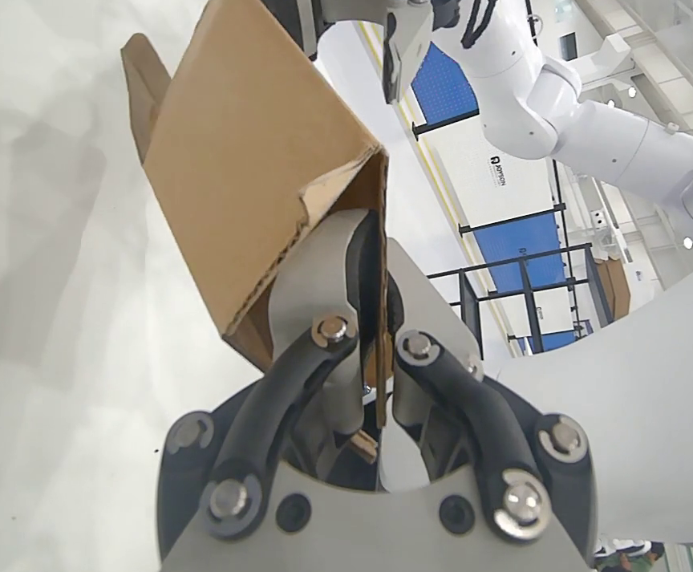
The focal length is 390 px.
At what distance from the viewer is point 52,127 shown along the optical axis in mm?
223

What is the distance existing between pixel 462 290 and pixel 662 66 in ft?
15.925

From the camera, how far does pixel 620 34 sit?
441.9 centimetres

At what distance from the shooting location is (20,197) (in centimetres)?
20.6

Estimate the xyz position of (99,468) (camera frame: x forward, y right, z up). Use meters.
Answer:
(0.225, -0.135, -0.100)

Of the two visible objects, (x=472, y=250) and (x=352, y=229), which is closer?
(x=352, y=229)

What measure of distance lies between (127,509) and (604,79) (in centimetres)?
656.2

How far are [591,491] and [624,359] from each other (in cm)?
39.1

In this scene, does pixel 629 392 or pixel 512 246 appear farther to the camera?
pixel 512 246

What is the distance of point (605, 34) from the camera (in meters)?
4.554

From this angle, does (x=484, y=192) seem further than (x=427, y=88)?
Yes

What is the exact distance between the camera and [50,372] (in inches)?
8.28

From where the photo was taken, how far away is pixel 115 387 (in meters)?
0.241

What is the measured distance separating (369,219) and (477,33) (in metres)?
0.223

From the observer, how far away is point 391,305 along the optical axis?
0.350 ft

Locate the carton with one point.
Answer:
(241, 134)

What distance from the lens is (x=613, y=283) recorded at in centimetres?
168.6

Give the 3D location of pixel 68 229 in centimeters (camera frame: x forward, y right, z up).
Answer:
(22.7, -16.0, 3.2)
